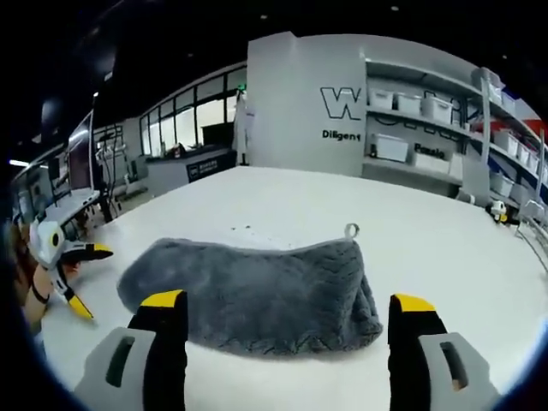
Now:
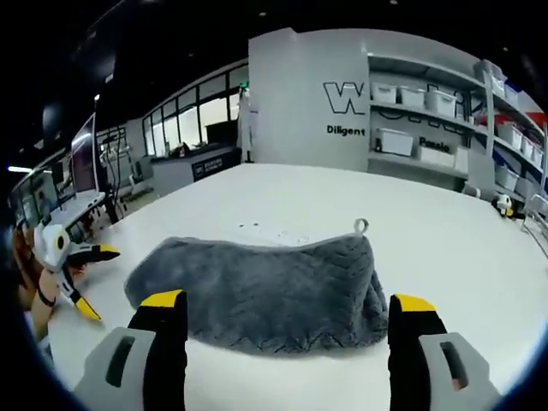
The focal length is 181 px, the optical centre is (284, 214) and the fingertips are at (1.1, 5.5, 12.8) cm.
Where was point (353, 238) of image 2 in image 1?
[343, 243]
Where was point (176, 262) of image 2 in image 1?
[169, 263]
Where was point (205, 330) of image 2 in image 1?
[195, 331]
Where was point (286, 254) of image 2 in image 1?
[276, 258]
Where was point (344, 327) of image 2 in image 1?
[332, 331]
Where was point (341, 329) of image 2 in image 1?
[328, 332]
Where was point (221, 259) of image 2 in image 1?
[212, 260]
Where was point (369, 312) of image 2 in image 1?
[358, 315]
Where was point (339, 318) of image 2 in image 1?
[327, 321]
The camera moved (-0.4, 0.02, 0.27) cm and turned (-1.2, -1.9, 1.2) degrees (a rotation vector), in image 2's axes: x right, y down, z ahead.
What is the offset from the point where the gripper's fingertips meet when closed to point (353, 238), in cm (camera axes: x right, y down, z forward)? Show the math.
Same point in image 1: (343, 243)
Lens distortion: small
Without the rotation = (343, 243) rotated by (1.2, 1.9, -1.2) degrees = (350, 238)
Parallax in x = 350 - 353 = -3 px, too small to triangulate
Estimated depth ~ 23.8 cm
Right of the camera ~ 9.5 cm
Down from the camera ~ 3.4 cm
From the fingertips = (right, down, depth) - fingertips = (9.5, 3.4, 23.8) - (1.1, 5.5, 12.8) = (8.4, -2.1, 11.0) cm
Would closing now pinch that exact spot? no
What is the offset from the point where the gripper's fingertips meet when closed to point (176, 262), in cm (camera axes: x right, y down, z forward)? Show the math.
Same point in image 1: (169, 263)
Lens distortion: too large to triangulate
Estimated depth ~ 25.2 cm
Right of the camera ~ -17.9 cm
Down from the camera ~ 8.0 cm
From the fingertips = (right, down, depth) - fingertips = (-17.9, 8.0, 25.2) - (1.1, 5.5, 12.8) = (-19.0, 2.5, 12.4) cm
Would closing now pinch that exact spot? no
